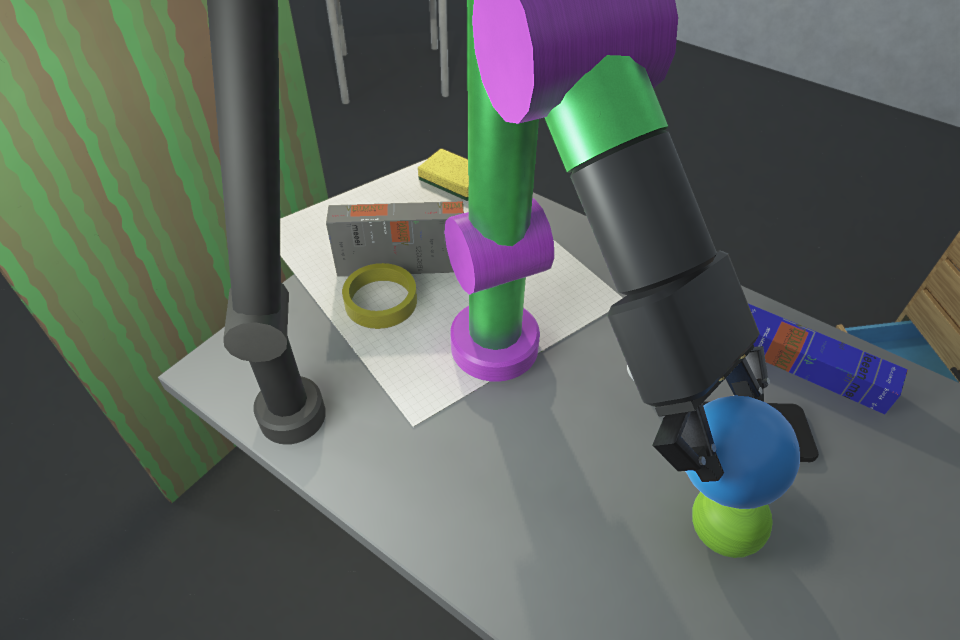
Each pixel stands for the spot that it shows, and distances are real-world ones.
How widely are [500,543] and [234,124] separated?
0.446m

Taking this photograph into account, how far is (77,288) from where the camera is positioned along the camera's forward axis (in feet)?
3.409

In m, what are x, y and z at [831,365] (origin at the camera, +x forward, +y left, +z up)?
(0.759, -0.397, -0.051)

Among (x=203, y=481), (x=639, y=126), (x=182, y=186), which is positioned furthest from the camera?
(x=203, y=481)

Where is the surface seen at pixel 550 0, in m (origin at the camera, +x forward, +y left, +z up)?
(0.338, -0.035, 0.161)

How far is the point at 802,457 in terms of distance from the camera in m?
0.715

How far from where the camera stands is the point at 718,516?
61.6 cm

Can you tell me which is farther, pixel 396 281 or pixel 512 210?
pixel 396 281

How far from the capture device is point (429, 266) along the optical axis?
89.3 centimetres

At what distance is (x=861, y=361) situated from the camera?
30.03 inches

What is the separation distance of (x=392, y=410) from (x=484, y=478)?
0.439 ft

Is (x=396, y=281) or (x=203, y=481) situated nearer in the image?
(x=396, y=281)

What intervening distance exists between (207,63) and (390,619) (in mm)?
1042

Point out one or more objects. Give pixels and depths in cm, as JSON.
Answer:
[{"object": "box", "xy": [391, 235], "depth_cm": 84.9}]

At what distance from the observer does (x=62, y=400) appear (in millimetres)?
1634

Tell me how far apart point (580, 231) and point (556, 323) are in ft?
0.607

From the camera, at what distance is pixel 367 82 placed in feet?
8.679

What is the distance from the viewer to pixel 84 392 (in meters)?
1.650
